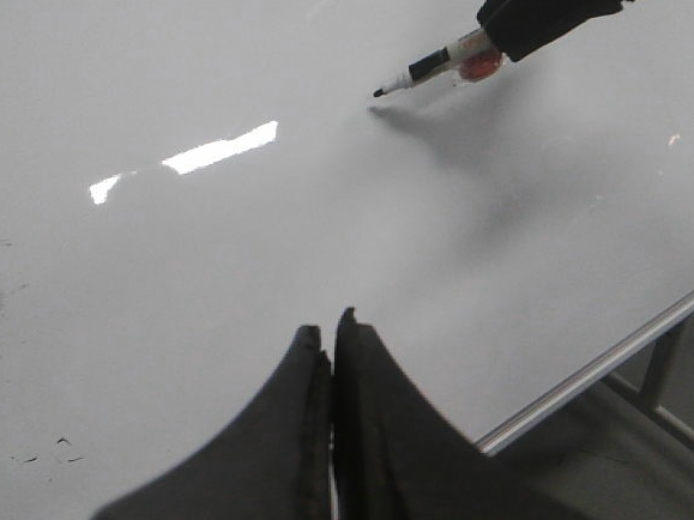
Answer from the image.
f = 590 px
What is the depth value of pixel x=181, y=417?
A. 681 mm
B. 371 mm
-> B. 371 mm
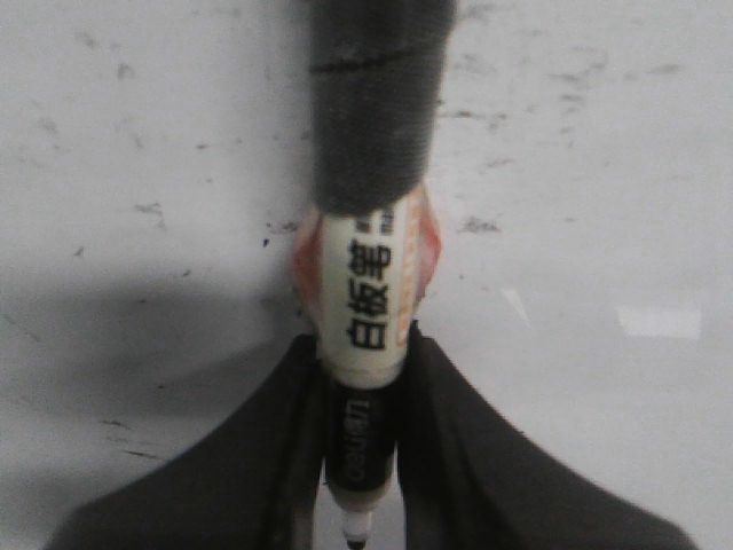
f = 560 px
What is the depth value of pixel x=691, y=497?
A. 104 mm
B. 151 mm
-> B. 151 mm
